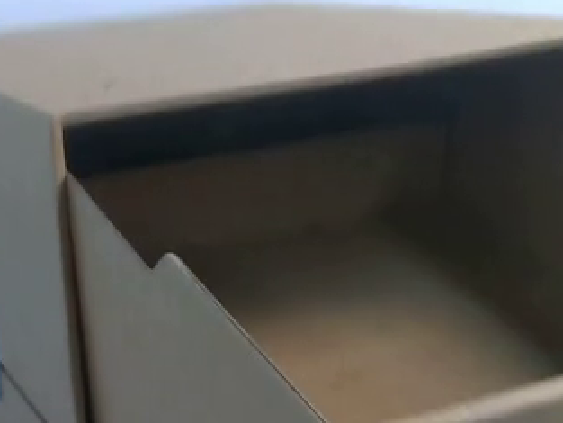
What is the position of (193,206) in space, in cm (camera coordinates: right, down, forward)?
(-4.6, -0.3, 56.6)

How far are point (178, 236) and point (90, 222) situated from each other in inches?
7.75

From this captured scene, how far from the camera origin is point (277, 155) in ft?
1.89

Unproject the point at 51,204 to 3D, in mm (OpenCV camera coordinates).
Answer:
(-85, -3, 398)

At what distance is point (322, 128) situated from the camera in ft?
1.93

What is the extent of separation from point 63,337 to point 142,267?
0.336 ft

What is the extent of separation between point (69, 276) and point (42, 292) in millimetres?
34

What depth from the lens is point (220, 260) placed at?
569mm

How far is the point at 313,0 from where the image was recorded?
2.482ft

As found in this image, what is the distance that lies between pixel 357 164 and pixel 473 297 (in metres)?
0.10

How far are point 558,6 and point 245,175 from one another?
1.196ft

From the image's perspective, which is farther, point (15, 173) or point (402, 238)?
point (402, 238)

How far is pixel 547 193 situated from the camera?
54.3 centimetres

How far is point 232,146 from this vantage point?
573mm

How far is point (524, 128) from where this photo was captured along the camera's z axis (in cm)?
55.3

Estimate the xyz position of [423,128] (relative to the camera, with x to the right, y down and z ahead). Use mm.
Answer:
(76, -44, 605)

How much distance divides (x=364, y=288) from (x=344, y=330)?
39mm

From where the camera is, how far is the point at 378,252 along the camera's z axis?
58.5cm

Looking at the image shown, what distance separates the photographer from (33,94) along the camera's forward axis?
41.9 cm

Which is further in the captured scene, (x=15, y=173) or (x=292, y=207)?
(x=292, y=207)

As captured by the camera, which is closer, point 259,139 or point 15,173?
point 15,173
